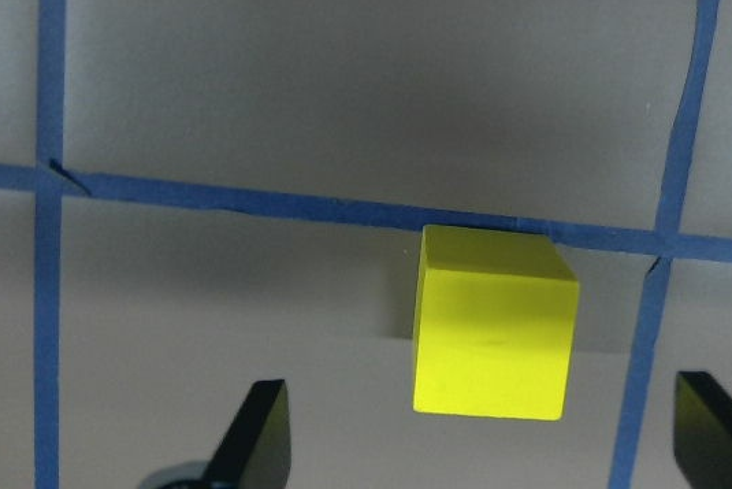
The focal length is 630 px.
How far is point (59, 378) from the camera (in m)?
0.25
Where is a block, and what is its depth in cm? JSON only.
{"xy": [498, 293], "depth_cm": 20.0}
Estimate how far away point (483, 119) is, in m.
0.24
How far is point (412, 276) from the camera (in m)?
0.25
